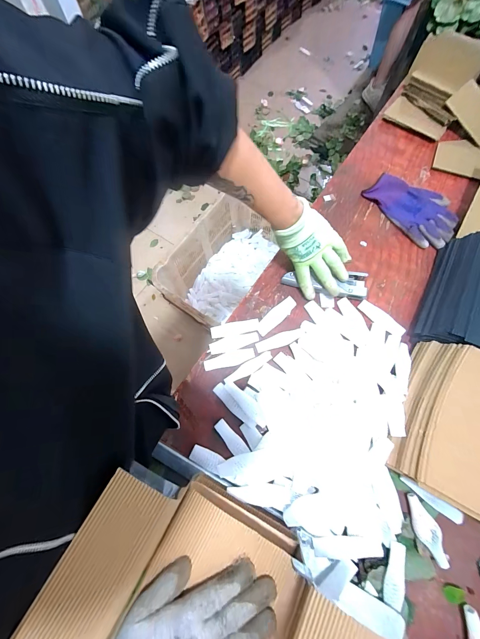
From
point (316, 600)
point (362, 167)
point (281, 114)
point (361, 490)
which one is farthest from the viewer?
point (281, 114)

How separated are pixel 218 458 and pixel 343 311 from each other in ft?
1.092

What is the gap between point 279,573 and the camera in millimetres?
280

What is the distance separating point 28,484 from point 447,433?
0.495m

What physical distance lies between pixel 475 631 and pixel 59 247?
631 millimetres

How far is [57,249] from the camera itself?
7.16 inches

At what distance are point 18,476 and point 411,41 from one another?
5.206 ft

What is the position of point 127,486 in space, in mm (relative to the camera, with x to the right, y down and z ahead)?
(-107, 159, 255)

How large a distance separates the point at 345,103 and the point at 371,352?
88.90 inches

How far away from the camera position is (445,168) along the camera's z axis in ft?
2.013

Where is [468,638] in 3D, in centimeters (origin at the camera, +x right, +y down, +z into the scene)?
(28.9, 40.4, 33.8)

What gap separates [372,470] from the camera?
0.392m

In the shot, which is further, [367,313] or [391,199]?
[391,199]

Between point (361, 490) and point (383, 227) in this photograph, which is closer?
point (361, 490)

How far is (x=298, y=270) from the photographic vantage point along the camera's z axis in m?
0.475

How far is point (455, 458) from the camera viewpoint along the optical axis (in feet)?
1.153

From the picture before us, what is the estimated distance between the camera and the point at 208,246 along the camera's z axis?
131.4cm

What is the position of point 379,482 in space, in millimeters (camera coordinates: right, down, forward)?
(203, 237, 387)

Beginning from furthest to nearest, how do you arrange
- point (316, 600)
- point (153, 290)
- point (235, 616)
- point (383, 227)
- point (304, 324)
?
point (153, 290)
point (383, 227)
point (304, 324)
point (235, 616)
point (316, 600)

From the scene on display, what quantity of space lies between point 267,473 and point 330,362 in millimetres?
202

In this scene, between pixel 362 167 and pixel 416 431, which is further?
pixel 362 167

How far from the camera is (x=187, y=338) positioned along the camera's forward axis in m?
1.393

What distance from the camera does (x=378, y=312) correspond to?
19.30 inches
